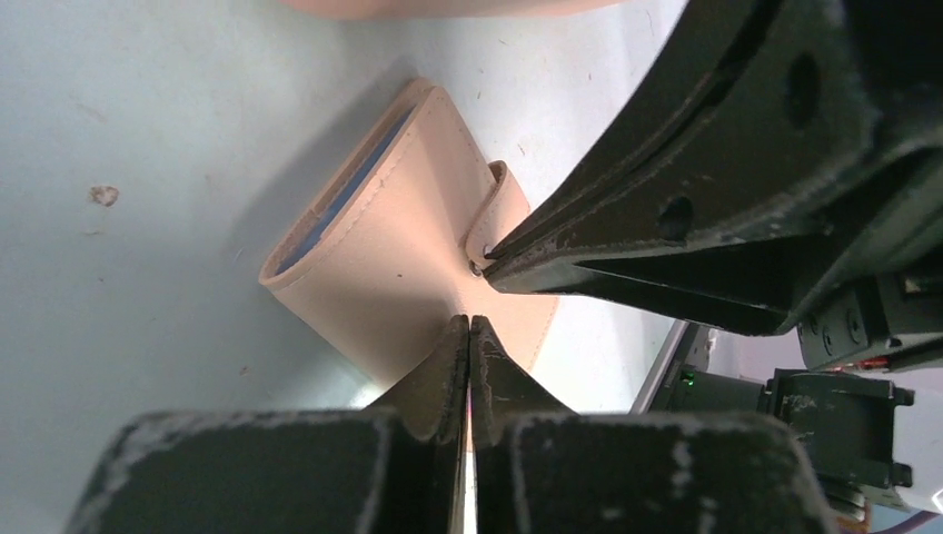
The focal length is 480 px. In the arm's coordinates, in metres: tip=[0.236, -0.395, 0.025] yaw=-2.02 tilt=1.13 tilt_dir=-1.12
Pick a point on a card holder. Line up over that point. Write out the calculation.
Card holder: at (371, 269)
Going straight down, the gripper lands at: (468, 325)
Offset right in the picture ≈ -0.035 m
Offset up in the picture ≈ 0.020 m
Picture right, in the arm's axes = (cos(yaw), sin(yaw)) = (cos(-2.02), sin(-2.02)) = (-0.434, -0.901)
Picture up, in the arm's axes = (-sin(yaw), cos(yaw)) = (0.901, -0.434)
Move = offset right × picture right + offset up × picture up = -0.035 × (-0.434, -0.901) + 0.020 × (0.901, -0.434) = (0.033, 0.023) m
New position = tip + move = (0.236, -0.395) + (0.033, 0.023) = (0.269, -0.372) m
Length of the move = √(0.033² + 0.023²) = 0.040 m
Already lined up (within 0.02 m)? 0.040 ≥ 0.02, so no
